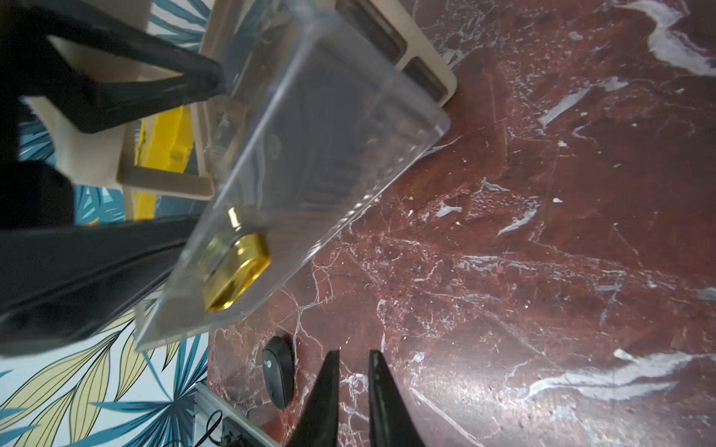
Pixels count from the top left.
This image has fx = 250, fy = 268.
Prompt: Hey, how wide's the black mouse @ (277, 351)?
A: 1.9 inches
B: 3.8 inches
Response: A

